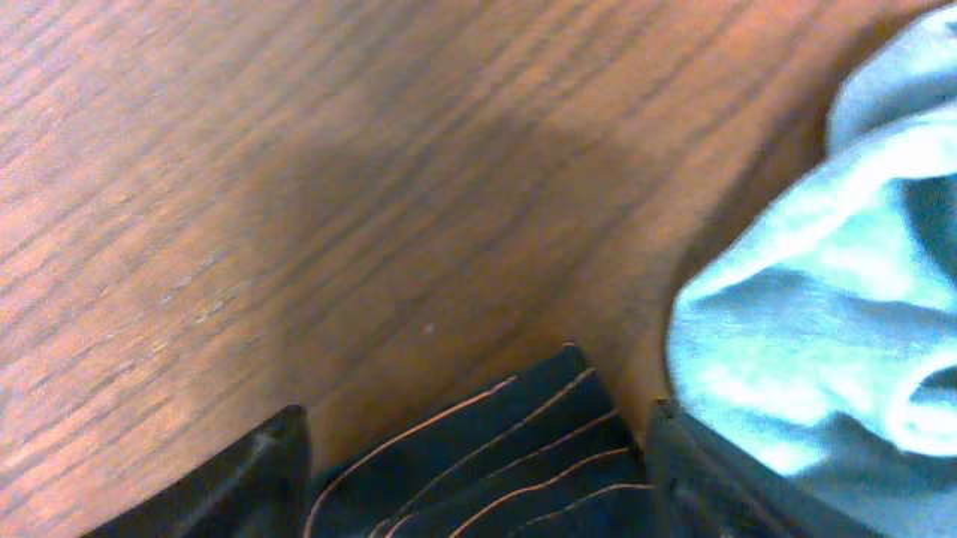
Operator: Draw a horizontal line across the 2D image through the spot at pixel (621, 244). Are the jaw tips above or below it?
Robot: Below
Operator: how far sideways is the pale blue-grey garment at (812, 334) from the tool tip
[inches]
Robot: Right 2.5 in
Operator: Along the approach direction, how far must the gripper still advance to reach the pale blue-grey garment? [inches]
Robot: Roughly 0.2 in
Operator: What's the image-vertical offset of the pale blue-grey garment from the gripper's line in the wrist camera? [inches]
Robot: Up 0.9 in
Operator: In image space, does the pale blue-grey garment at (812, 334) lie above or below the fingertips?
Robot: Above
